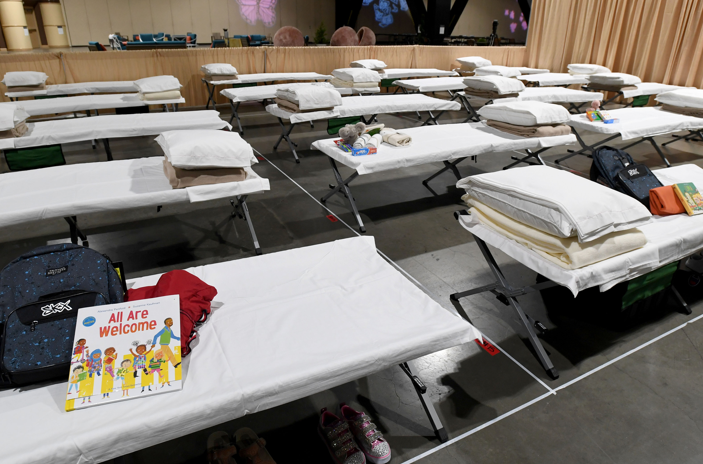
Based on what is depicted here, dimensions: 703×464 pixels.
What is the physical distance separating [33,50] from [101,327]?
11030 mm

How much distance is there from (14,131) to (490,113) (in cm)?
401

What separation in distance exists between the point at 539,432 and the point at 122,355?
1477 millimetres

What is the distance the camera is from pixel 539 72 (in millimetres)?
8013

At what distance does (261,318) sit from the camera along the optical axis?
57.3 inches

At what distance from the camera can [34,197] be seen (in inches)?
87.9

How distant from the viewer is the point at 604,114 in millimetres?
4192

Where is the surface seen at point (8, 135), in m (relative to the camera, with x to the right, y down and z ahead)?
(-2.76, -0.77, 3.29)

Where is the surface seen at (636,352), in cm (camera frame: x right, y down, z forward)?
(132, 56, 208)

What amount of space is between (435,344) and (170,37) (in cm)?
1192

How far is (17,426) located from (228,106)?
6.84 meters

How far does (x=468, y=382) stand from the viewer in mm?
1878

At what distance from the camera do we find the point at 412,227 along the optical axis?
3.31 m

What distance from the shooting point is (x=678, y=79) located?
22.7 feet

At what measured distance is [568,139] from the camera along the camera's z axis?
3907 millimetres

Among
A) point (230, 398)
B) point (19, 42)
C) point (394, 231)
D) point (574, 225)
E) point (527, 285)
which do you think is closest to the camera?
point (230, 398)

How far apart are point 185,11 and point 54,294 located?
1337cm

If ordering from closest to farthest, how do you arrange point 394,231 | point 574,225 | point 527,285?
point 574,225 → point 527,285 → point 394,231

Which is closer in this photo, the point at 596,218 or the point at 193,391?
the point at 193,391

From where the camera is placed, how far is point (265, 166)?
4.57m

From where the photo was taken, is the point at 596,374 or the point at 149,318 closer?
the point at 149,318

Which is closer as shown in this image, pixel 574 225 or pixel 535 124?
pixel 574 225

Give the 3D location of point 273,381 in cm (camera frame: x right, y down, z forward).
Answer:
(-22, 41, 118)
